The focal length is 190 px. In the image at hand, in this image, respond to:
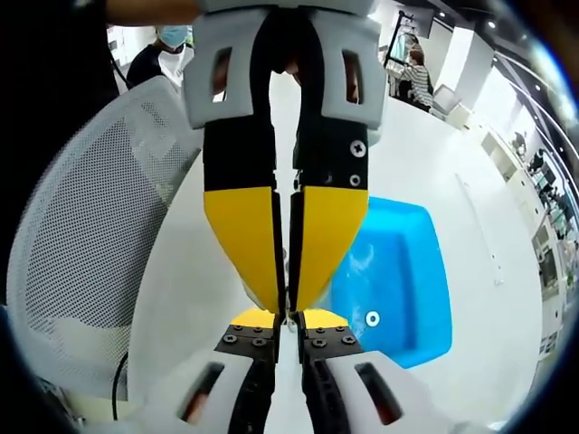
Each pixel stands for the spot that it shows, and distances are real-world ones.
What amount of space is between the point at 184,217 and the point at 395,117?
1.977ft

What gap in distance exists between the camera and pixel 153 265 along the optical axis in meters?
0.176

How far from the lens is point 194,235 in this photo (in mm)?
203

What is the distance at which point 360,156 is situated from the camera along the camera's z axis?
2.17 inches

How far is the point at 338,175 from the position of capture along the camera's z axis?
5.6cm

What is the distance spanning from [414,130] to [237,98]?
22.92 inches

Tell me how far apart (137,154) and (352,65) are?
279 millimetres

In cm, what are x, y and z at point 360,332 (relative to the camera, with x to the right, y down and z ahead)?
(6.9, 11.1, 15.8)

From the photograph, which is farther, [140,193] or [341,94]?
[140,193]

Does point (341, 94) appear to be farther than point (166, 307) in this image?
No

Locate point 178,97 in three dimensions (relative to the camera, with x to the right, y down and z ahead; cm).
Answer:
(-18.6, -20.5, 22.8)

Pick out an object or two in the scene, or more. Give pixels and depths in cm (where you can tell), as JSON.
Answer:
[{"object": "tweezers", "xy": [290, 226]}, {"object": "container", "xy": [398, 271], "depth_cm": 19.7}]

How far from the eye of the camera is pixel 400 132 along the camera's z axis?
0.399 metres

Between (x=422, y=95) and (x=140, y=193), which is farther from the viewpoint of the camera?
(x=422, y=95)

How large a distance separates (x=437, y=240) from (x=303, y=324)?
17.4 cm

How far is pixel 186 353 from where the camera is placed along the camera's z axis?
0.434ft

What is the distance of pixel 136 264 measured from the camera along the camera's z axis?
0.186 m

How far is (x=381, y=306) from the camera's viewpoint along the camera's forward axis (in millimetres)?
174
